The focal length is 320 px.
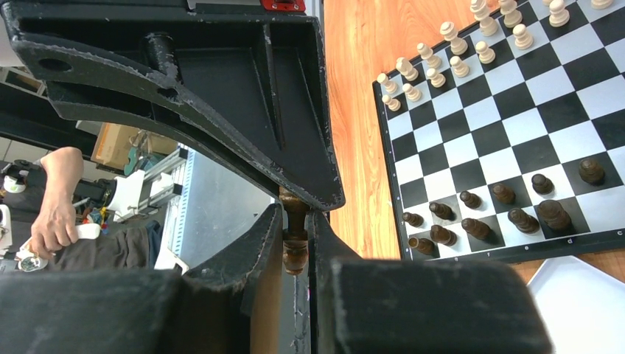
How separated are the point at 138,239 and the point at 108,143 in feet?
7.913

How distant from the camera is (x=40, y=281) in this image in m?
0.033

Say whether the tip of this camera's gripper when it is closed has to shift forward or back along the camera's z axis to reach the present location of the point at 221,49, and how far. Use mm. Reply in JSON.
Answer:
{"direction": "back", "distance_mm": 23}

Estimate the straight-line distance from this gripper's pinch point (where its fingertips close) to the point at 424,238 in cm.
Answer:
24.4

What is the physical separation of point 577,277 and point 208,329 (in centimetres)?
32.6

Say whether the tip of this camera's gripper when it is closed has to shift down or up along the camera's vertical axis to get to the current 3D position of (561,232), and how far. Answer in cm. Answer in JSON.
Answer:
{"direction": "down", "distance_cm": 3.1}

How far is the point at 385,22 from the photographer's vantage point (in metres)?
0.517

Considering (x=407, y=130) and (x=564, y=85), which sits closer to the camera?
(x=564, y=85)

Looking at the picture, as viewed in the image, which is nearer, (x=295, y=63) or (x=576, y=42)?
(x=295, y=63)

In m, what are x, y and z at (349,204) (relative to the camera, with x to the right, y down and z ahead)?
(0.058, 0.042, 0.459)

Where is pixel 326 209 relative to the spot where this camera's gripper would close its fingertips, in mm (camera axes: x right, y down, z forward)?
(13, -3, -11)

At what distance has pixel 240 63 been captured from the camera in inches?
5.11

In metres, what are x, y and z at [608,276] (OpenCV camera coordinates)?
(0.237, 0.080, 0.249)

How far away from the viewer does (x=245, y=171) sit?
14.6 cm

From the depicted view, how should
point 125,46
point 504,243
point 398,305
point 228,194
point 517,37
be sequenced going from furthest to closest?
1. point 228,194
2. point 517,37
3. point 504,243
4. point 125,46
5. point 398,305

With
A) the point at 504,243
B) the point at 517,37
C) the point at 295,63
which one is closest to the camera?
the point at 295,63

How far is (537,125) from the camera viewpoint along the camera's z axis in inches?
12.03

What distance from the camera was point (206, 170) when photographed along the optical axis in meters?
0.800

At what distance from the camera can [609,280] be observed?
0.248m

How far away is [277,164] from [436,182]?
28.0 cm

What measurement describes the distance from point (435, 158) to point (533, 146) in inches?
3.77

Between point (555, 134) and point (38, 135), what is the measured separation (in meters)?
4.691

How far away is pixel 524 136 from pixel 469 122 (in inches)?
2.31

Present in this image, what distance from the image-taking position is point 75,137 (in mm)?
3850

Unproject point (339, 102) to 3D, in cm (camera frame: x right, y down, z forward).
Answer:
(5.1, -12.3, 53.7)

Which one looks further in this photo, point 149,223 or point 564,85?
point 149,223

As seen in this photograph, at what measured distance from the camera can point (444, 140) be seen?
0.368 m
